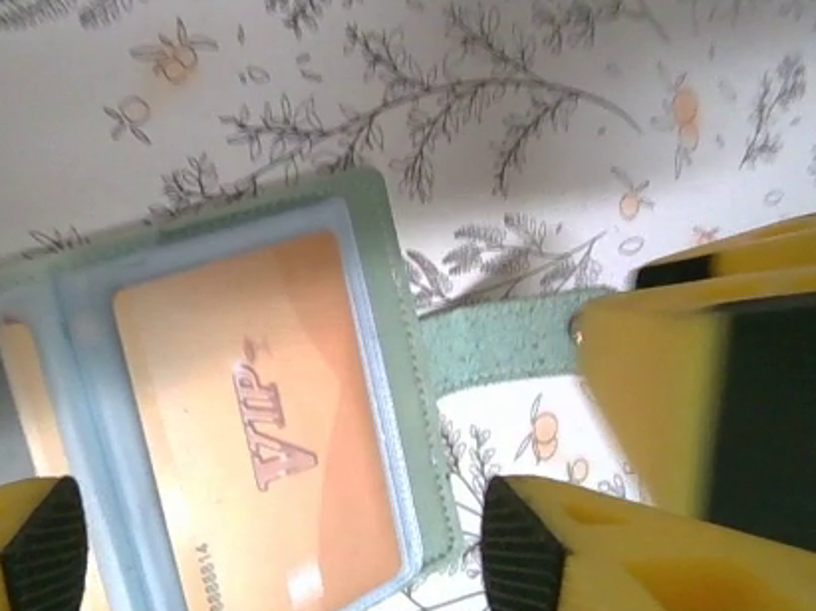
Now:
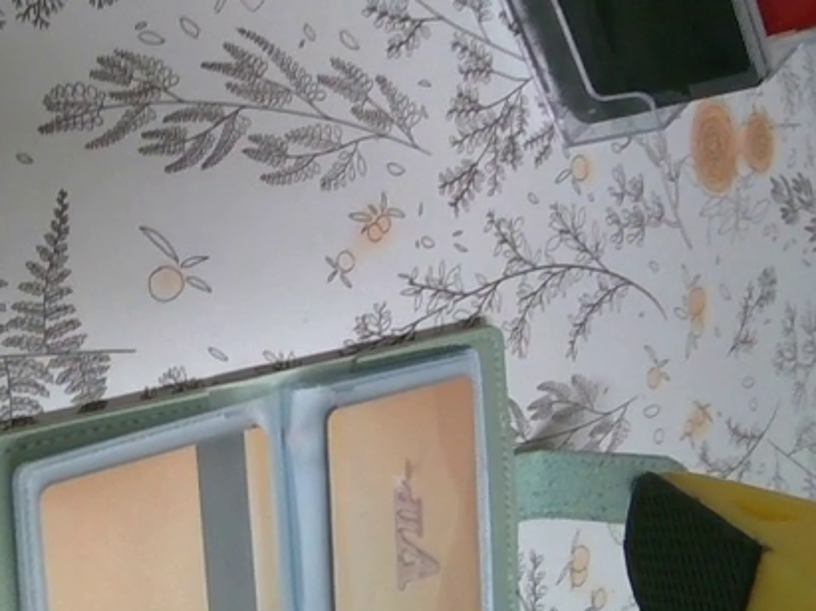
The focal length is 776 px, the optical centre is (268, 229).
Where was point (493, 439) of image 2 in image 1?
[384, 302]
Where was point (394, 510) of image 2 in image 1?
[236, 400]
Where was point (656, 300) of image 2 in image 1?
[622, 111]
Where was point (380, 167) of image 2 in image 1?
out of view
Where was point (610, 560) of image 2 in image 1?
[586, 425]
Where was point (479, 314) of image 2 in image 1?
[352, 155]
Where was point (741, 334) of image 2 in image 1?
[757, 140]
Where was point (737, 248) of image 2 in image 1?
[741, 36]
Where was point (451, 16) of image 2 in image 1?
out of view
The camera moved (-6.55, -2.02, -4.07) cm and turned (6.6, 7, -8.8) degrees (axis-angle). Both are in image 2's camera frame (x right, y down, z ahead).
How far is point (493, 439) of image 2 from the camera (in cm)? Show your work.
In image 1: (384, 302)
Lens distortion: small
Without the rotation = (384, 302) rotated by (-6.6, -7, 8.8) degrees = (270, 402)
Parallax in x = 270 - 493 = -223 px
Pixels from centre = 270 - 268 = 2 px
Depth = (focal length × move right - pixels from centre × move ahead) / parallax = (776 × (-6.55) - 2 × (-4.07)) / (-223) = (-5082.8 - (-8.14)) / (-223) = -5074.66 / (-223) = 22.8 cm
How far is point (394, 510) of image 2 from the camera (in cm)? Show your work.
In image 1: (236, 400)
Lens distortion: small
Without the rotation = (236, 400) rotated by (-6.6, -7, 8.8) degrees = (103, 485)
Parallax in x = 103 - 394 = -291 px
Pixels from centre = 103 - 268 = -165 px
Depth = (focal length × move right - pixels from centre × move ahead) / parallax = (776 × (-6.55) - (-165) × (-4.07)) / (-291) = (-5082.8 - 671.55) / (-291) = -5754.35 / (-291) = 19.8 cm
